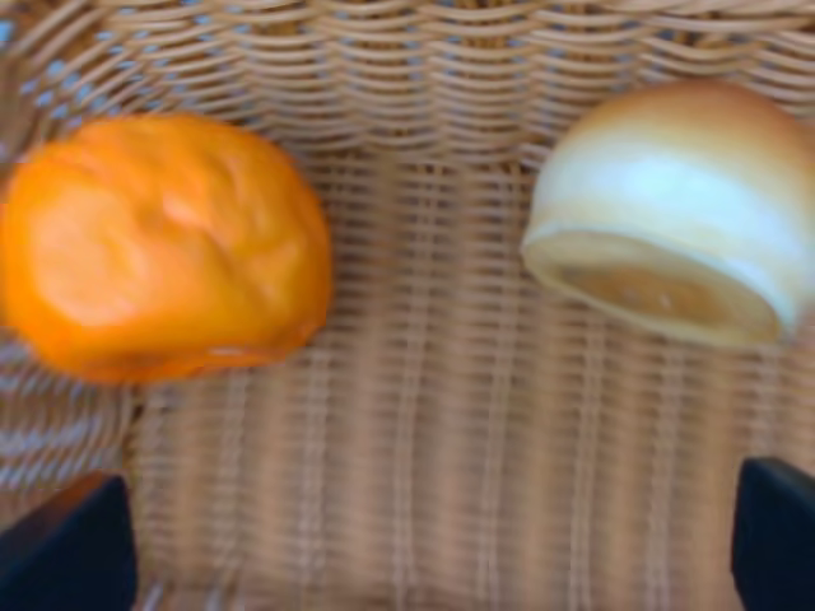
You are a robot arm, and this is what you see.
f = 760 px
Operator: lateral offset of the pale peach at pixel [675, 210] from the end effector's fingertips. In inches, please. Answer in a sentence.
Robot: The TCP must translate sideways to align with the pale peach at pixel [675, 210], by 2.1 in to the right.
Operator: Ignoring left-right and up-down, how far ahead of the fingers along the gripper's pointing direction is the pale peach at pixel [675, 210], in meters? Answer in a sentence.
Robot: The pale peach at pixel [675, 210] lies ahead of the gripper tips, along the gripper axis, by 0.059 m.
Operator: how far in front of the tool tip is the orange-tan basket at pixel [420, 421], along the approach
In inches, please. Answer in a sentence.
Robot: The approach-axis offset between the TCP and the orange-tan basket at pixel [420, 421] is 3.7 in.
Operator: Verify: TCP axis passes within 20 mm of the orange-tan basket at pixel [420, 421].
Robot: Nope.
